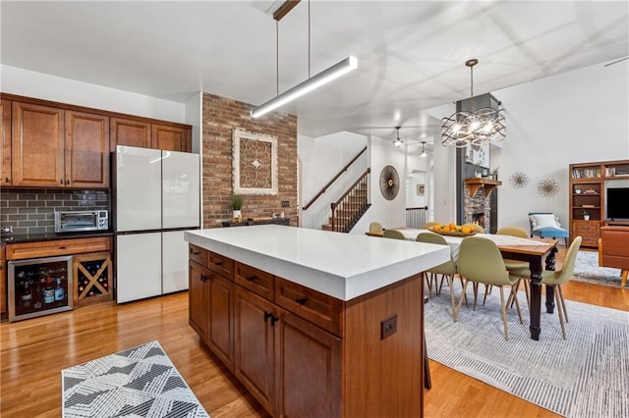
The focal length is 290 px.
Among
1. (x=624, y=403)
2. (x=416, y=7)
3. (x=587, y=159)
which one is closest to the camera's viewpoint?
(x=624, y=403)

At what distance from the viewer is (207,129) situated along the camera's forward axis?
4137mm

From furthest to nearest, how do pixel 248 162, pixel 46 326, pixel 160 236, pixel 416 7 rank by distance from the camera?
pixel 248 162 > pixel 160 236 > pixel 46 326 > pixel 416 7

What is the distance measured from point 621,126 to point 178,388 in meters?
10.2

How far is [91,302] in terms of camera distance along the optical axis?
137 inches

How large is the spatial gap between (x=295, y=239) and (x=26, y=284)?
132 inches

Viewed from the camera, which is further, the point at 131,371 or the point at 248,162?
the point at 248,162

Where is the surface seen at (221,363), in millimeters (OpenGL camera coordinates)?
(-725, -1208, -2242)

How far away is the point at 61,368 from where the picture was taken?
219cm

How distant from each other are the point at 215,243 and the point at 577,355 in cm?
296

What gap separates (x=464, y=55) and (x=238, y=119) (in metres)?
3.11

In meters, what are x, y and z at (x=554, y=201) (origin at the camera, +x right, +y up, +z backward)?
(6.62, 0.20, -7.92)

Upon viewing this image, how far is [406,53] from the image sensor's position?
3.00 metres

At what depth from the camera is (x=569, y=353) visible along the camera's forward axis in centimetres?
233

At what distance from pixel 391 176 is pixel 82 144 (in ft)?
21.5

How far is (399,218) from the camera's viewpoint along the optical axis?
7.92 meters

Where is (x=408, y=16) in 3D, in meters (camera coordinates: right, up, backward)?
(0.78, 1.60, -2.38)

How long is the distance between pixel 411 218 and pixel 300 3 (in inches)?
327

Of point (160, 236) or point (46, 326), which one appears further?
point (160, 236)

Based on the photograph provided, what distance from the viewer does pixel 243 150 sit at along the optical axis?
4.48 m

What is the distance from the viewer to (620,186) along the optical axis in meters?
6.85

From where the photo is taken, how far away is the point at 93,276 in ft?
11.4

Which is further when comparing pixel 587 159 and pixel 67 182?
pixel 587 159
